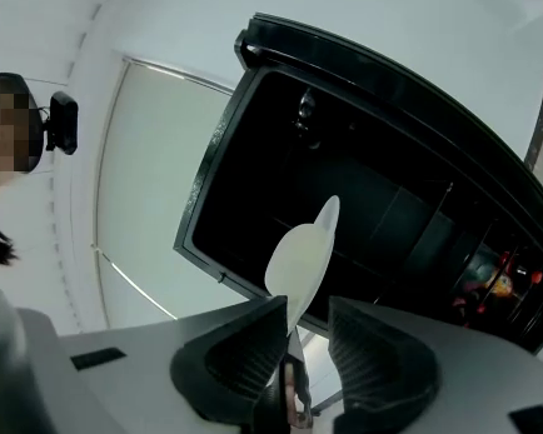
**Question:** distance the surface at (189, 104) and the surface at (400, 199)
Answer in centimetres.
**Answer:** I'd say 99.5 centimetres.

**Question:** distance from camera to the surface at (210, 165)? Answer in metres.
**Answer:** 0.276 metres or so.

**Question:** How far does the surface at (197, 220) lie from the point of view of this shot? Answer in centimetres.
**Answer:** Around 30.1 centimetres.

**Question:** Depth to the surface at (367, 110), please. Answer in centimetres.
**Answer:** I'd estimate 19.9 centimetres.

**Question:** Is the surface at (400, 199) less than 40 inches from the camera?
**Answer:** Yes

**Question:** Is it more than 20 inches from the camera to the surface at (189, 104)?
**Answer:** Yes

